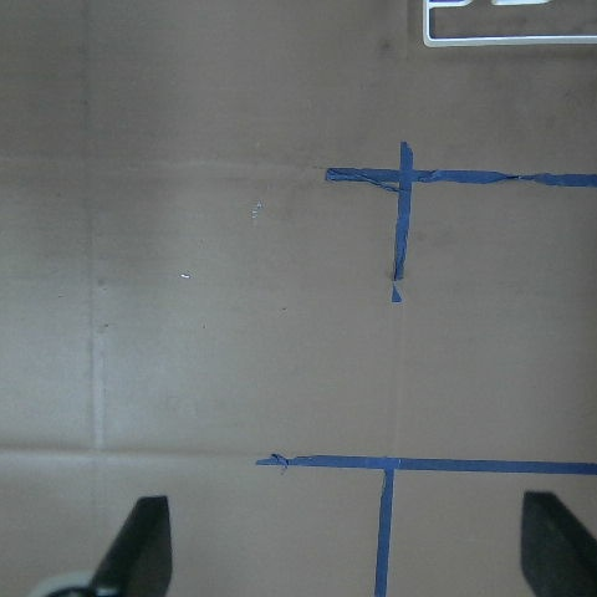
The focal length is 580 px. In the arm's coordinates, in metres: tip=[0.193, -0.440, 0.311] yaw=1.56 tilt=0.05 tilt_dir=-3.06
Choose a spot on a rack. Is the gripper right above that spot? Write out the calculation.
Rack: pixel (546, 41)
Spot straight below the gripper: (317, 344)
Error right in the image: about 0.183 m
Error up in the image: about 0.235 m
Image right, in the arm's axes = (cos(yaw), sin(yaw)) = (cos(1.56), sin(1.56)) = (0.011, 1.000)
Image up, in the arm's axes = (-sin(yaw), cos(yaw)) = (-1.000, 0.011)
Move = error right * image right + error up * image up = 0.183 * (0.011, 1.000) + 0.235 * (-1.000, 0.011) = (-0.233, 0.186) m
Goal = tip + move = (0.193, -0.440) + (-0.233, 0.186) = (-0.040, -0.254) m
Length of the move = sqrt((-0.233)^2 + 0.186^2) = 0.298 m
Lined up (within 0.02 m)? 0.298 >= 0.02, so no
